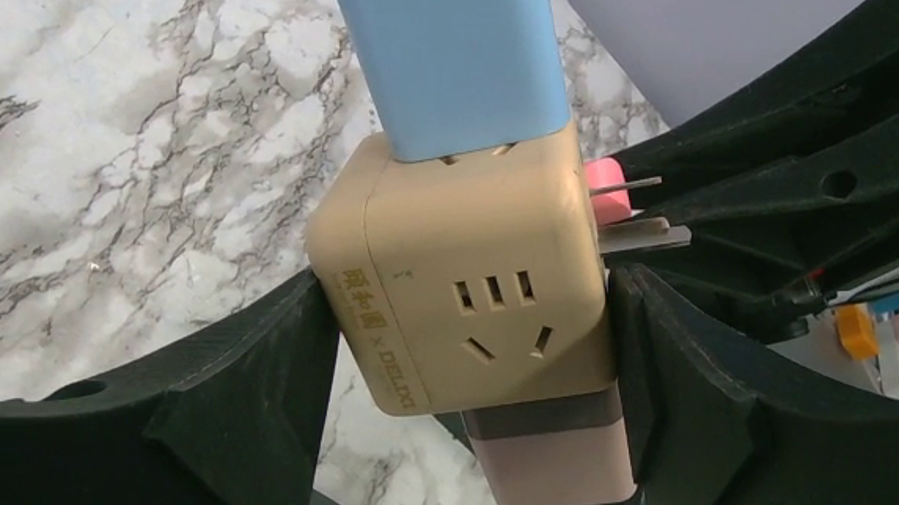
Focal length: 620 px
Prompt: To reach the pale pink plug at [613, 206], which is stationary, would the tan cube socket at [459, 269] move closer to the camera or farther from the camera?
Response: farther

Prompt: Which horizontal direction in the frame leads the tan cube socket at [459, 269] to the pale pink plug at [613, 206]?
Response: right

Prompt: Does the tan cube socket at [459, 269] have a width below 100 mm?
Response: yep

